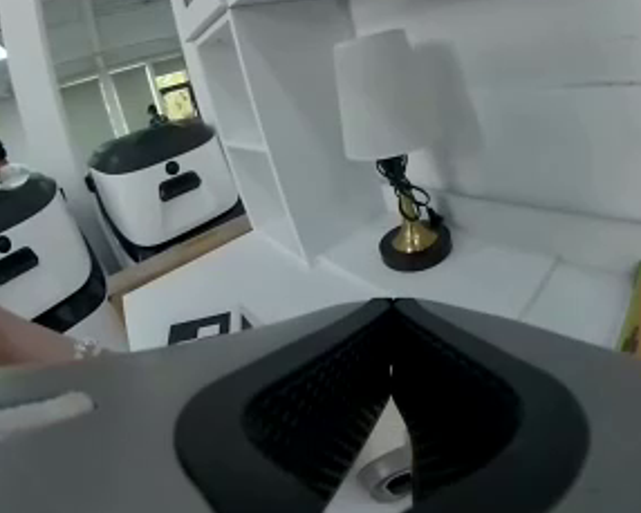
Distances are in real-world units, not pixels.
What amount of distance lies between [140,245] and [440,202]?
1.161 m

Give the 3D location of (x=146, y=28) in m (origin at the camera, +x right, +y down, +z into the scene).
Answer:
(-2.305, -2.572, 3.463)

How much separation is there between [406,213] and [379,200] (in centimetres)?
19.3

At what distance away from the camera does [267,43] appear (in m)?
0.508

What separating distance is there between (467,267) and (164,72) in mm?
5248

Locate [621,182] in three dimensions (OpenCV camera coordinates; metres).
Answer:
(0.392, -0.070, 0.331)

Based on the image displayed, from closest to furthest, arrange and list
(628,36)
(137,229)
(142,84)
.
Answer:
(628,36) < (137,229) < (142,84)

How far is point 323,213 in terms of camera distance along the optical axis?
0.680 m

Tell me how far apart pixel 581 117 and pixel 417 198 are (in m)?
0.373

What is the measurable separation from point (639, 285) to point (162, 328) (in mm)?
783

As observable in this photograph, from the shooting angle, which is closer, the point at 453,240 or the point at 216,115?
the point at 453,240

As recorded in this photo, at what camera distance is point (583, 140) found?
1.128ft

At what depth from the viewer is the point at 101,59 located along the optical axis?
347.9 centimetres

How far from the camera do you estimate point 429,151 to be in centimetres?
59.3

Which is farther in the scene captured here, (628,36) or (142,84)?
(142,84)

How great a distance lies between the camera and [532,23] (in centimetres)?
30.7

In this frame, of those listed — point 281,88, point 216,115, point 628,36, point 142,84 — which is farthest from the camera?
point 142,84

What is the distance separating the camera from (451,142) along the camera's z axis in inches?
21.11

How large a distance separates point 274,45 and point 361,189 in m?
0.339

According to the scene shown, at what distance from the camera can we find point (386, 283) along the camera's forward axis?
22.39 inches

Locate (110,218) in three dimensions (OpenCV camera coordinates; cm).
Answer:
(-87.6, -11.1, 138.7)

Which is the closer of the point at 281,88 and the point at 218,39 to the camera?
the point at 281,88

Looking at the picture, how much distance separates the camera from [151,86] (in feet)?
13.956
